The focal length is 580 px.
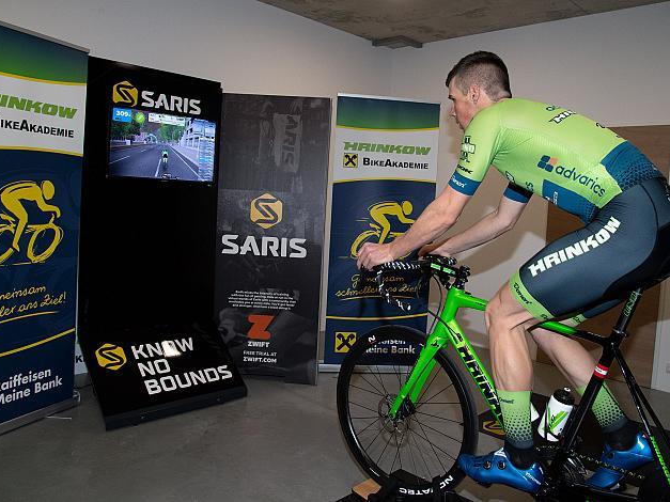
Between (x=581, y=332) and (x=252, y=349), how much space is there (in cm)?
275

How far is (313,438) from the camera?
3.32 meters

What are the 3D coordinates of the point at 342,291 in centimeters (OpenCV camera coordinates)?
(6, 31, 452)

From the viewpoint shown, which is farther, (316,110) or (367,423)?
(316,110)

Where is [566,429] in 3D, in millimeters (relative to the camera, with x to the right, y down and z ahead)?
(771, 595, 1941)

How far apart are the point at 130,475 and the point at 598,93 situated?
183 inches

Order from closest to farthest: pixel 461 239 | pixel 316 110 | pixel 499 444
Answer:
pixel 461 239 → pixel 499 444 → pixel 316 110

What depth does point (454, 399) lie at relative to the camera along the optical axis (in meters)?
4.07

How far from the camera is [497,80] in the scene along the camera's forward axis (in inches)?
86.2

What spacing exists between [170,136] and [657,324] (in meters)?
4.02

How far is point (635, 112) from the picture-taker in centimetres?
484

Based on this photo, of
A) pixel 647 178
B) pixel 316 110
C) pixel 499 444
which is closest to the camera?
pixel 647 178

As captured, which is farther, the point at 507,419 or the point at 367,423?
the point at 367,423

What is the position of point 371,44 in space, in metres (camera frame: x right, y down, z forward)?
(0.40, -2.25, 6.33)

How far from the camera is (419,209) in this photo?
4583 mm

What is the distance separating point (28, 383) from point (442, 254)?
241 cm

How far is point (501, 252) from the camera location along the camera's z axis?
563 centimetres

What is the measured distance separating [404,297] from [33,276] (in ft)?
8.62

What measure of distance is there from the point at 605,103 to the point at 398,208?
6.91 ft

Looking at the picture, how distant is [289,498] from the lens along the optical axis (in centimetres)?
264

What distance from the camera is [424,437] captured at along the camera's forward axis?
3297 mm

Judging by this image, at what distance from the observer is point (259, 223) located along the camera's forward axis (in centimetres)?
419

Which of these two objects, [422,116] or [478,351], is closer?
[422,116]
